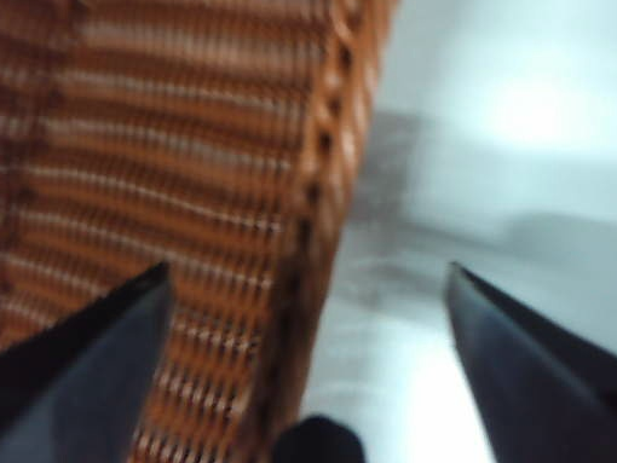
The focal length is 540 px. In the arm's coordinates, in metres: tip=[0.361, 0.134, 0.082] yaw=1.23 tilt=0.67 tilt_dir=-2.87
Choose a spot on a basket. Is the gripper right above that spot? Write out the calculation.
Basket: at (148, 56)
Where the gripper would land: (316, 277)
Gap right in the image ≈ -0.093 m
Gap up in the image ≈ 0.087 m
Image right, in the arm's axes = (cos(yaw), sin(yaw)) = (cos(1.23), sin(1.23)) = (0.334, 0.942)
Image up, in the arm's axes = (-sin(yaw), cos(yaw)) = (-0.942, 0.334)
Move = gap right · image right + gap up · image up = -0.093 · (0.334, 0.942) + 0.087 · (-0.942, 0.334) = (-0.113, -0.059) m
New position = tip + move = (0.361, 0.134) + (-0.113, -0.059) = (0.248, 0.075) m
Length of the move = √((-0.113)² + (-0.059)²) = 0.127 m
Lined up (within 0.02 m)? 0.127 ≥ 0.02, so no
